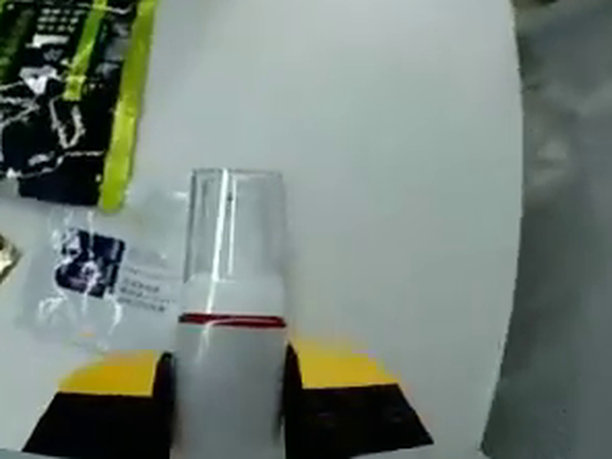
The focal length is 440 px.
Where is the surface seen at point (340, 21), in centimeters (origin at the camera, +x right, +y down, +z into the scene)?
(2.2, -11.2, 22.2)

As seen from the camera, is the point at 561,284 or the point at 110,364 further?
the point at 561,284

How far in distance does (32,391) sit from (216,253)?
83 millimetres

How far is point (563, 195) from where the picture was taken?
24.3cm

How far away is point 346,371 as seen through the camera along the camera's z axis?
3.98 inches

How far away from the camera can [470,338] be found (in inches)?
7.45

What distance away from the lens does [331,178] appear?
18.7 cm

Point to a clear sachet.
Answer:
(94, 278)

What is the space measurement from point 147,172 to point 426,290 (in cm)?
12.7

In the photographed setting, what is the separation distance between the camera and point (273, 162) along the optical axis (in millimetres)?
180

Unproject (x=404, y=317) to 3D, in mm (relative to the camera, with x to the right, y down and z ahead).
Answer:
(42, 37, 180)

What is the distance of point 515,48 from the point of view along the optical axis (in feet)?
0.922

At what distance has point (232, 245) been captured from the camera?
117 millimetres

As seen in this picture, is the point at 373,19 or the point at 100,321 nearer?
the point at 100,321

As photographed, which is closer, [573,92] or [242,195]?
[242,195]

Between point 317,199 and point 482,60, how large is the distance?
16.7 cm

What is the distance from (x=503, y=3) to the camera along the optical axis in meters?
0.302

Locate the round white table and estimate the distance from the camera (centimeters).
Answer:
(377,48), 22.5 centimeters

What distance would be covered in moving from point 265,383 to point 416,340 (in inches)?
3.67
